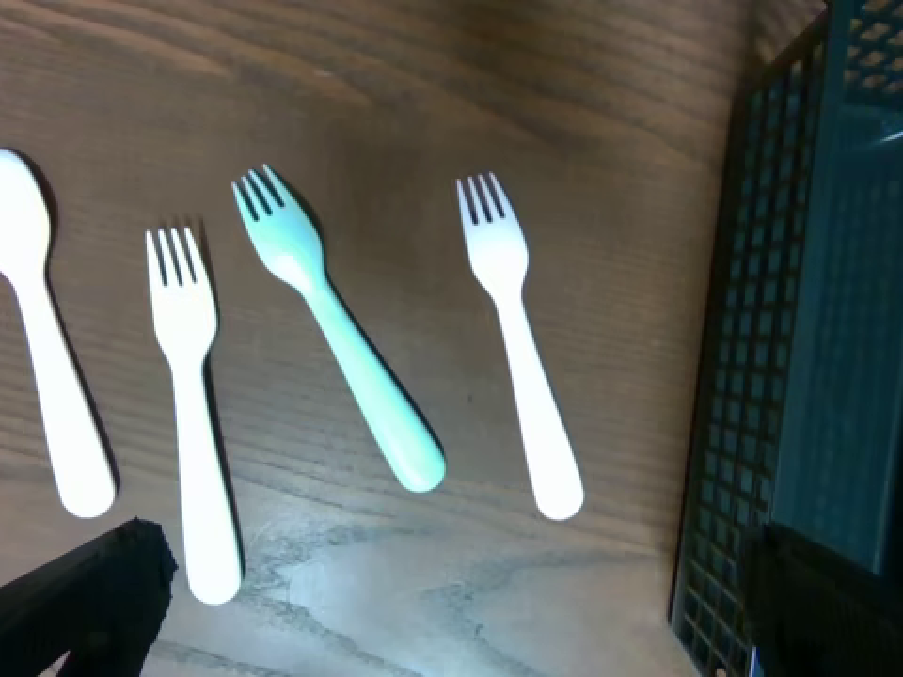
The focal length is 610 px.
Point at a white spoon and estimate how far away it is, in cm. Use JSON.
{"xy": [2, 207], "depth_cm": 25.4}
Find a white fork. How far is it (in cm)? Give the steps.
Pixel: (183, 311)
Edge pixels: (173, 230), (222, 603)
Apparent span = sqrt((222 - 173)^2 + (603 - 230)^2) = 376 px
Actual span: about 16.3 cm
Depth = focal length * actual span / apparent span = 610 * 16.3 / 376 = 26.4 cm
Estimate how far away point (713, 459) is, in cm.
26.1
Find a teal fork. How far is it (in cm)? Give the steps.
Pixel: (283, 234)
Edge pixels: (247, 173), (427, 490)
Apparent span = sqrt((427 - 247)^2 + (490 - 173)^2) = 365 px
Actual span: about 16.0 cm
Depth = focal length * actual span / apparent span = 610 * 16.0 / 365 = 26.7 cm
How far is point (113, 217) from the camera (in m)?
0.26
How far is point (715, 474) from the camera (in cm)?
25.8
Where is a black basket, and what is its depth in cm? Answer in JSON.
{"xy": [871, 401], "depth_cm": 28.9}
